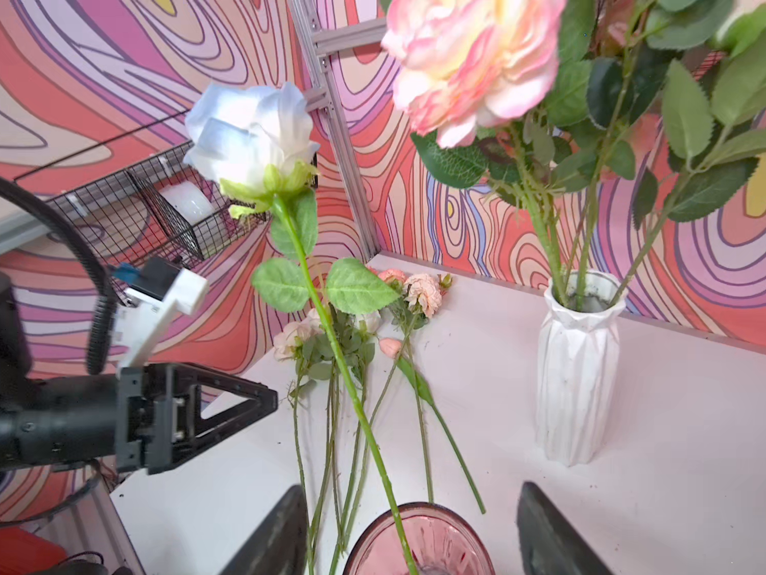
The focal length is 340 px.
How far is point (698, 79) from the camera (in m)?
0.19
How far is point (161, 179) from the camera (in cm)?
55.3
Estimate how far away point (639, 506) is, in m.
0.39
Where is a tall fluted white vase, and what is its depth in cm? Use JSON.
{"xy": [580, 337], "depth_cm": 32.0}
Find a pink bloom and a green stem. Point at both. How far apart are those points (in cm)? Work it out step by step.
Pink bloom: at (475, 52), depth: about 12.8 cm
Green stem: at (288, 220), depth: about 19.7 cm
Offset in the image plane: about 10.3 cm
Depth offset = 19.7 - 12.8 = 6.9 cm
Straight-line distance = sqrt(offset in the image plane^2 + depth offset^2) = sqrt(10.3^2 + 6.9^2) = 12.4 cm
